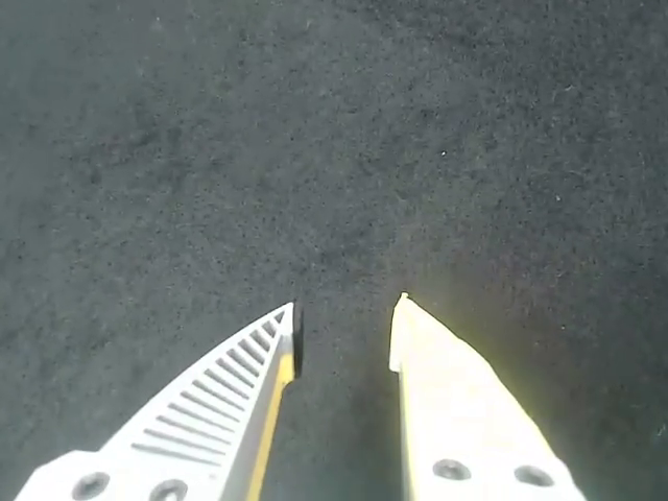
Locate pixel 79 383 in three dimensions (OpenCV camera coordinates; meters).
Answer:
(-0.085, 0.049, 0.167)

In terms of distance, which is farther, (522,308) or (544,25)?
(544,25)

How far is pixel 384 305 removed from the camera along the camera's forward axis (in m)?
0.170

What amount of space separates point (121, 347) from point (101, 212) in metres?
0.051

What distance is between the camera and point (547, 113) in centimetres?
18.4

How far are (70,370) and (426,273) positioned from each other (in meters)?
0.131

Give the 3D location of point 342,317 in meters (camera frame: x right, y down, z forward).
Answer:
(0.007, 0.026, 0.170)

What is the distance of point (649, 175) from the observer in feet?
0.586

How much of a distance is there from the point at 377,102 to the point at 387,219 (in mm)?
47

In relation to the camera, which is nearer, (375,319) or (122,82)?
(375,319)

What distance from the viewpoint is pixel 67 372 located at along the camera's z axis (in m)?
0.168

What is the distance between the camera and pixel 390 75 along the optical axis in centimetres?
18.8

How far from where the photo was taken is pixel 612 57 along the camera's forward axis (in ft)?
0.620

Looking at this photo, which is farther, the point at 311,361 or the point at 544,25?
the point at 544,25

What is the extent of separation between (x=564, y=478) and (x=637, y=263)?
0.130 metres

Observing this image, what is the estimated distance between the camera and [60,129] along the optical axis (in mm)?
187

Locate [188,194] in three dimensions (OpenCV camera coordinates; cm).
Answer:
(-5.1, -1.9, 18.1)

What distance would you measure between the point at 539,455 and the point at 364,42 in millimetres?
164

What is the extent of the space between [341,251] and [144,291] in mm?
74

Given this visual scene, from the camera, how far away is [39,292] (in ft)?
0.571

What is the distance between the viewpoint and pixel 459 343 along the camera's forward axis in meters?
0.109
